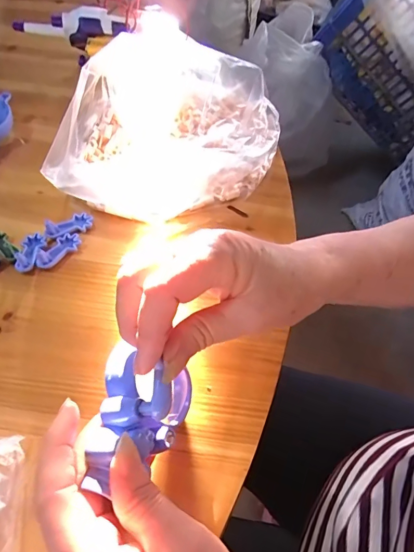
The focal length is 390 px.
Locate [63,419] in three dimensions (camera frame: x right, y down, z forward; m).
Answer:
(-0.067, 0.067, 0.181)

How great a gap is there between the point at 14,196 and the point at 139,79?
179 millimetres

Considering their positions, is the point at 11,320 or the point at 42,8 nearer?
the point at 11,320

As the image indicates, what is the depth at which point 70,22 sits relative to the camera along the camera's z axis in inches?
19.39

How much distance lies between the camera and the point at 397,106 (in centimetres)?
133.6

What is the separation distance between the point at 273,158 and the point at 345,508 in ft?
1.06

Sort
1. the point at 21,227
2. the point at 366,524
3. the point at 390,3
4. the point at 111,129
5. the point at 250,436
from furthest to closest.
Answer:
1. the point at 390,3
2. the point at 111,129
3. the point at 21,227
4. the point at 366,524
5. the point at 250,436

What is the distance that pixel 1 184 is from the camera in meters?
0.38

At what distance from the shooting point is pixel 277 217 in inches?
14.07

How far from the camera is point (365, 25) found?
1154mm

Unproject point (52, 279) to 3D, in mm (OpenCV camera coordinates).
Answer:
(-122, 3, 311)

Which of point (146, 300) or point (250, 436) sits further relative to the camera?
point (250, 436)

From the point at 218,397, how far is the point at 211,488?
0.05 meters

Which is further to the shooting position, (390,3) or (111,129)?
(390,3)

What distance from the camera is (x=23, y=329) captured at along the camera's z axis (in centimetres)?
28.4

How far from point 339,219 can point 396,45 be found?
1.971 feet

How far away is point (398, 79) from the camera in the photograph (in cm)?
125.8

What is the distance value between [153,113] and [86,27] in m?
0.17

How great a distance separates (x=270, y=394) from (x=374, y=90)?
1363mm

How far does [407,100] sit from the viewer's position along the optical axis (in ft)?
4.28

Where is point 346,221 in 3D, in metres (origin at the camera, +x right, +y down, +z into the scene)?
(0.556, -0.213, 1.548)

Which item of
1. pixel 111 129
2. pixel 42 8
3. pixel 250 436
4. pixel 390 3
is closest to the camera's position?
pixel 250 436

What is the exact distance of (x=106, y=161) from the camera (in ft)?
1.28
